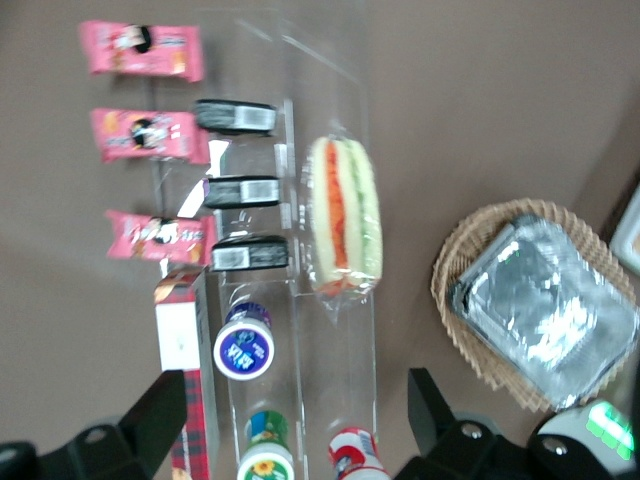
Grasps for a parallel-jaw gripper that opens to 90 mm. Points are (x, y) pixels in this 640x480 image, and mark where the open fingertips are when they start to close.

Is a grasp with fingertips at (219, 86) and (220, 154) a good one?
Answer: Yes

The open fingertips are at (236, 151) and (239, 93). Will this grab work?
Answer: Yes

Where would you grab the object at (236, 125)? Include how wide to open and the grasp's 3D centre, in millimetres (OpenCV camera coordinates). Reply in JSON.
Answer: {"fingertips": [[238, 148], [240, 96]], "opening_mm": 50, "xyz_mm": [-85, -118, 384]}

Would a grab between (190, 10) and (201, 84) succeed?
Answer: No

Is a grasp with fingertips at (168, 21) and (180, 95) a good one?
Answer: Yes

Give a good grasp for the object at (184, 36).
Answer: [[132, 90], [160, 24]]

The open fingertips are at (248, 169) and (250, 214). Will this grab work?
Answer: Yes

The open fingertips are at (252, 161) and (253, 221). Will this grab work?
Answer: Yes

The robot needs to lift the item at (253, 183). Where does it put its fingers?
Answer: [[243, 166], [247, 217]]

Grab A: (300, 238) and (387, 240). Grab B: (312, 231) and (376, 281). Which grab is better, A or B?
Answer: A

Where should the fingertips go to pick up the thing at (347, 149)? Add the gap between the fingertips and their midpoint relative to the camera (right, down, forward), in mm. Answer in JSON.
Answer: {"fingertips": [[296, 234], [391, 236]], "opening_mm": 76, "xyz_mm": [16, -4, 302]}

